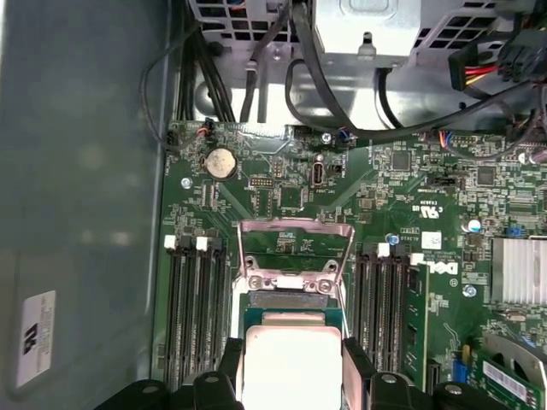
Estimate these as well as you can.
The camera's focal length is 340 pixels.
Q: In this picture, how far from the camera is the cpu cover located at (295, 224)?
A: roughly 0.230m
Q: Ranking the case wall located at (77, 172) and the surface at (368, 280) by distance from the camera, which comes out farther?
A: the surface at (368, 280)
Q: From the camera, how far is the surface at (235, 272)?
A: roughly 0.229m
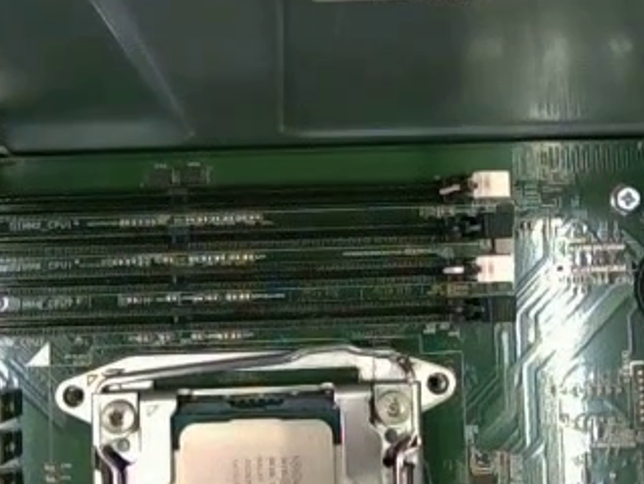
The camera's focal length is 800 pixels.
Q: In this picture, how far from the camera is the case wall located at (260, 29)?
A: roughly 0.123m
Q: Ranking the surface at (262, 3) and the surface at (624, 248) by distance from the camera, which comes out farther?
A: the surface at (624, 248)
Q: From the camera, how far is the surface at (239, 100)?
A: roughly 0.167m
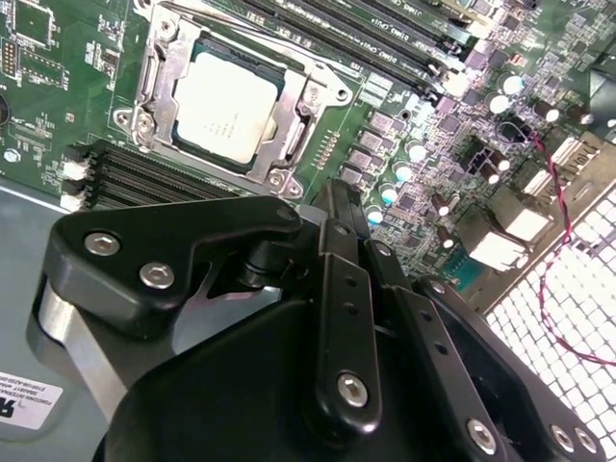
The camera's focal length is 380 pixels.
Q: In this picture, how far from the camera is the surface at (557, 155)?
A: roughly 0.174m
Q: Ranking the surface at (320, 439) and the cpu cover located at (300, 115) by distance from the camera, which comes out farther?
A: the cpu cover located at (300, 115)
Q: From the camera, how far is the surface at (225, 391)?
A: roughly 0.062m
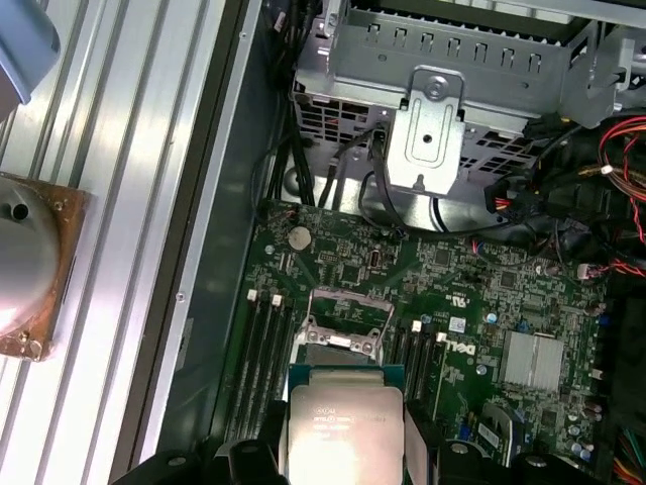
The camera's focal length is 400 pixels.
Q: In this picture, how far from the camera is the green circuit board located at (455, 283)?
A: roughly 0.340m
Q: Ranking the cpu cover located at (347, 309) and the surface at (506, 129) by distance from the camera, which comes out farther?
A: the cpu cover located at (347, 309)
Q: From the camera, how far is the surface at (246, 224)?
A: roughly 0.323m
